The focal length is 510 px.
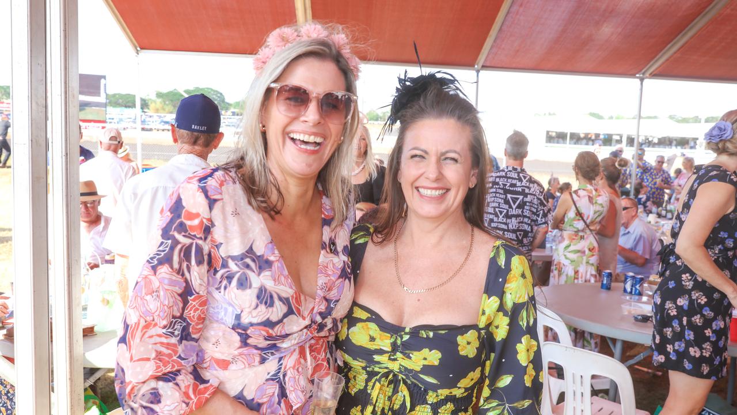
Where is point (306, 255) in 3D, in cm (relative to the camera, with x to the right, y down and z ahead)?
(-19, 15, 155)

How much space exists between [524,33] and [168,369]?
19.9ft

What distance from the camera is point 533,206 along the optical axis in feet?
14.6

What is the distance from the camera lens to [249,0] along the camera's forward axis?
5785 mm

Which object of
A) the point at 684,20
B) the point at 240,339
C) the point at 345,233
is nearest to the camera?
the point at 240,339

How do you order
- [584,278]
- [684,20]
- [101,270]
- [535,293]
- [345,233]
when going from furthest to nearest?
[684,20], [584,278], [535,293], [101,270], [345,233]

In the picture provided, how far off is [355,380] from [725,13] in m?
6.60

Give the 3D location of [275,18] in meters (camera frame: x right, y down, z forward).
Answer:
(-1.10, -2.23, 6.07)

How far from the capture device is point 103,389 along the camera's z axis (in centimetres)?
430

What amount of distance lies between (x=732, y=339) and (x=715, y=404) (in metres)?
0.84

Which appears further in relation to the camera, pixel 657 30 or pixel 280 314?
pixel 657 30

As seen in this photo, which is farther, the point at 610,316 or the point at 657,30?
the point at 657,30

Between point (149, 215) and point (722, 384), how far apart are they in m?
5.11

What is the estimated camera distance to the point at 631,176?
775 cm

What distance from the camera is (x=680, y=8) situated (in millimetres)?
5938

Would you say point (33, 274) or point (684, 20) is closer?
point (33, 274)

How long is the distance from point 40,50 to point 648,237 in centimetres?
552

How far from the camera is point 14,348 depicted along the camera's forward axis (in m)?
2.21

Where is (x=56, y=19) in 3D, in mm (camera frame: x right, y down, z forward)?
(-1124, -678, 1853)

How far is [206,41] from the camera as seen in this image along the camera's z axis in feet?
21.0

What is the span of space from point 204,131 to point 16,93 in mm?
1702

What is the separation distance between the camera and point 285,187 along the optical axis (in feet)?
5.22

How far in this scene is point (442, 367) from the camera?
1.59 m
